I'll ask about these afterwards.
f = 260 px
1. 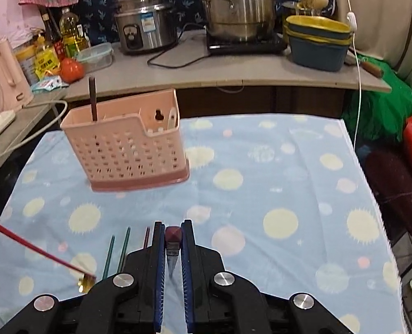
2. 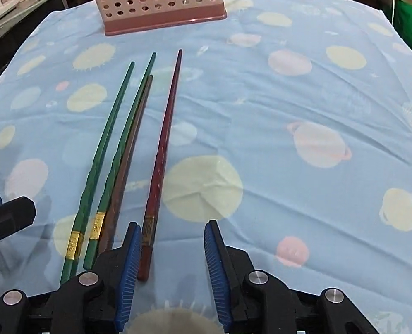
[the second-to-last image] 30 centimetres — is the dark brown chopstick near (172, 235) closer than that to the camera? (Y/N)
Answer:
Y
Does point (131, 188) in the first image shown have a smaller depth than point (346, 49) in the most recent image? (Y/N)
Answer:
N
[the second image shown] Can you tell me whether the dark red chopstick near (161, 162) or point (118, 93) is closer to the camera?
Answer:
The dark red chopstick near (161, 162)
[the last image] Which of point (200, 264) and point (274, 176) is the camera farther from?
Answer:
Point (274, 176)
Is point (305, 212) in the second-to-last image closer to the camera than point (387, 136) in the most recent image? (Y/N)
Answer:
N
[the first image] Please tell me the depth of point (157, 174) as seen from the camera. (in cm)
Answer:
42.9 centimetres
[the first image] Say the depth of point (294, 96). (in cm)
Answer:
82.0 centimetres
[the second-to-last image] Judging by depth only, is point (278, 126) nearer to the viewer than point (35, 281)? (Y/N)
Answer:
N
